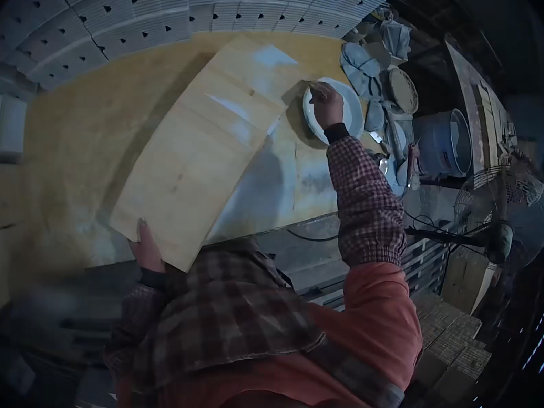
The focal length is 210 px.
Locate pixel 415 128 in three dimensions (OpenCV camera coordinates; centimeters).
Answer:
(67.4, -34.4, 77.7)

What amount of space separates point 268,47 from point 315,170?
0.347 meters

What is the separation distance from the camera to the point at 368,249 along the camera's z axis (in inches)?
11.08

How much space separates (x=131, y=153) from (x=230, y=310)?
0.428 m

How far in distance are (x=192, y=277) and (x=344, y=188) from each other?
0.329 meters

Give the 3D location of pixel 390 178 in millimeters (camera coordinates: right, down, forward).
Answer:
(423, -86, 666)

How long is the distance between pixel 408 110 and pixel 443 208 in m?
1.754

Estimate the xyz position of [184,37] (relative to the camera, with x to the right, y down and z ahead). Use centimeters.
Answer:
(-23.1, -44.2, 39.7)

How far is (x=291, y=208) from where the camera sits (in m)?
0.573

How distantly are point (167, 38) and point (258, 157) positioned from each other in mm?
423

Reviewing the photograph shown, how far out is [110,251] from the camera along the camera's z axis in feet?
1.427

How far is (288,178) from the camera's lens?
56.1 cm

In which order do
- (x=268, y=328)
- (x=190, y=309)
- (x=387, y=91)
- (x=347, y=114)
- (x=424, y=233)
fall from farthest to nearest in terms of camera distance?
1. (x=424, y=233)
2. (x=387, y=91)
3. (x=347, y=114)
4. (x=190, y=309)
5. (x=268, y=328)

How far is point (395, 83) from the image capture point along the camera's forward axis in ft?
1.893

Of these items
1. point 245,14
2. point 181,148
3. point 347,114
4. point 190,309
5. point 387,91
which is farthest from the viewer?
point 387,91

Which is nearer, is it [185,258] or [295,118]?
[185,258]

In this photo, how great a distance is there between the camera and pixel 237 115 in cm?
36.8

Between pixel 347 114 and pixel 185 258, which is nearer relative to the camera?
pixel 185 258

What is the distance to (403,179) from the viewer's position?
26.68 inches

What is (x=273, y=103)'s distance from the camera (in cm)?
38.7

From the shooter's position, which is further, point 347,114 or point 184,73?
point 347,114

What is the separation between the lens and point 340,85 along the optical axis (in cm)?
51.5

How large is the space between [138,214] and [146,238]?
48mm
